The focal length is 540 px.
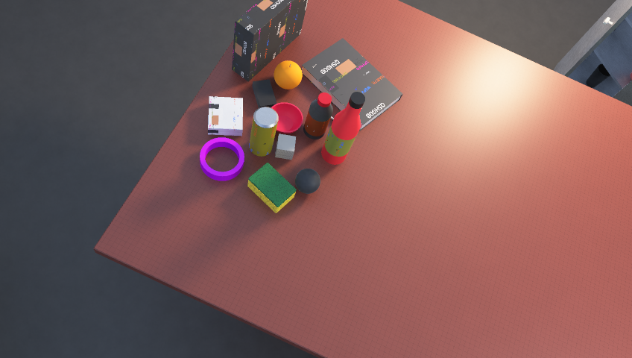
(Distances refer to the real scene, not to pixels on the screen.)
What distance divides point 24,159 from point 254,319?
3.997ft

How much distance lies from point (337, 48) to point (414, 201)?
443 millimetres

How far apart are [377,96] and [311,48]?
221 mm

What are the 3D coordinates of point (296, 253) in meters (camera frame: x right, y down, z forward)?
(-0.041, 0.160, 1.143)

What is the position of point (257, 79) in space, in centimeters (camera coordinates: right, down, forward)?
(-14.5, -24.6, 132.2)

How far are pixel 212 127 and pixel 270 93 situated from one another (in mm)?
171

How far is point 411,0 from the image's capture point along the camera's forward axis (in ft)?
8.248

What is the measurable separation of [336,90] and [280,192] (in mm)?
321

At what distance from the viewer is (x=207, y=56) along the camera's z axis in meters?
2.164

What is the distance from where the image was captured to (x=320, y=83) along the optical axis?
1322 mm

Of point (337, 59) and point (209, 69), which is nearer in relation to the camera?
point (337, 59)

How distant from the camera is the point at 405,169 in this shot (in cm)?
128.6

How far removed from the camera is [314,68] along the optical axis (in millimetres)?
1334

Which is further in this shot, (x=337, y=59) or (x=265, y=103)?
(x=337, y=59)

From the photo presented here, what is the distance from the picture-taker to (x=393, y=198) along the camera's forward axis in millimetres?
1246

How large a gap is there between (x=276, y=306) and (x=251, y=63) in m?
0.559

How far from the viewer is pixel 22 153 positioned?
6.056ft

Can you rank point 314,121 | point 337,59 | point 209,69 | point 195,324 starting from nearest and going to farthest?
point 314,121 → point 337,59 → point 195,324 → point 209,69

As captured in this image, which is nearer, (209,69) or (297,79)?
(297,79)

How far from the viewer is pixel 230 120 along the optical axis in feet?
4.015

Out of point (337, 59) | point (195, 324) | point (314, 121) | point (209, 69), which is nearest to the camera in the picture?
point (314, 121)

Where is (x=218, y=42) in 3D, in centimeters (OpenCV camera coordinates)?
(-40.1, -56.4, 220.5)

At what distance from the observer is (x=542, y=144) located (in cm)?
139.6
